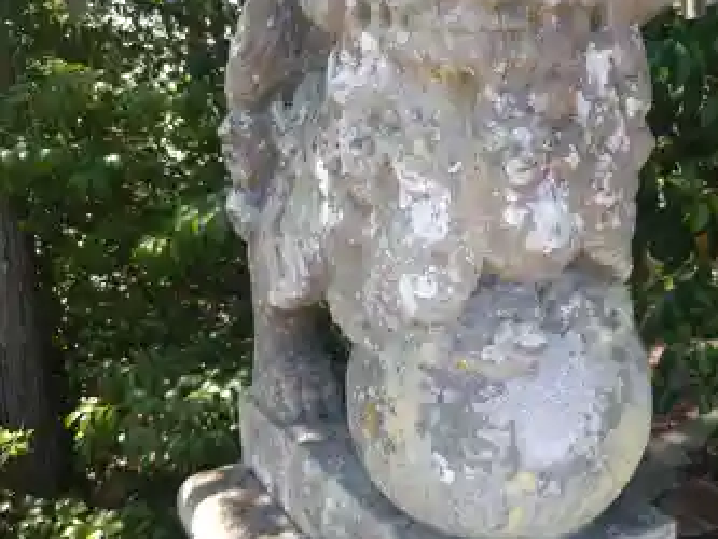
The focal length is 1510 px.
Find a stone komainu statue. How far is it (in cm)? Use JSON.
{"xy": [456, 186], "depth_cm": 143.7}
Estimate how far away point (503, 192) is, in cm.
143.1
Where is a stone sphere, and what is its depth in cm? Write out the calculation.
Pixel: (507, 412)
Endpoints: (365, 466), (645, 358)
Size in the image = √((645 − 365)² + (466 − 358)²) = 300 px
Actual size ≈ 29.0 cm
Depth = focal length × actual size ÷ size in the image = 1510 × 29.0 ÷ 300 = 146.0 cm
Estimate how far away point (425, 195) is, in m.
1.448
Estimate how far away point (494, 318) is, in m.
1.460
